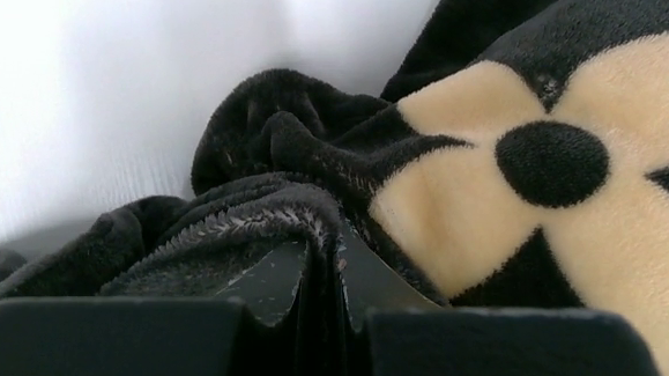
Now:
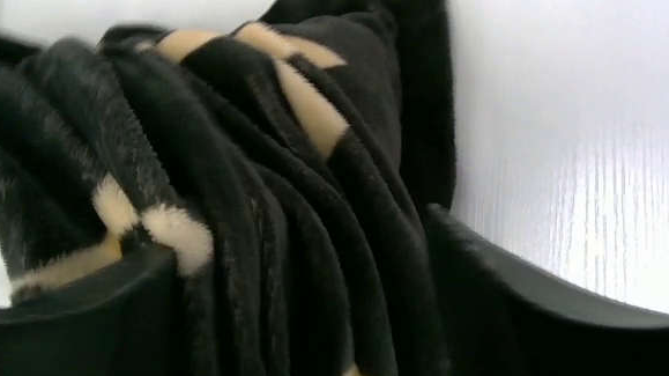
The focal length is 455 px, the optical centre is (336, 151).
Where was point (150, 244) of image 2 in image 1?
on the gripper
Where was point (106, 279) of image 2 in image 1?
on the gripper
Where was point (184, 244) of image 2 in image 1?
moved
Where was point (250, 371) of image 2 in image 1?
moved
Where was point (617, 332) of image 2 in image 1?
on the gripper
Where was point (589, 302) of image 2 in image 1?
on the gripper
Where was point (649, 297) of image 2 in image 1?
out of view
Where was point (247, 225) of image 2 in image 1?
moved
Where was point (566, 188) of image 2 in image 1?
out of view
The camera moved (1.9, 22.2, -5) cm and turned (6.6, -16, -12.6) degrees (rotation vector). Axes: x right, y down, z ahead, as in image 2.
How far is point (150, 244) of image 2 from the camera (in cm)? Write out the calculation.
In image 1: it moves with the camera, so can't triangulate
Estimated depth ≈ 10.5 cm
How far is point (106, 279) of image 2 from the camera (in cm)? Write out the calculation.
In image 1: it moves with the camera, so can't triangulate
Estimated depth ≈ 8.7 cm
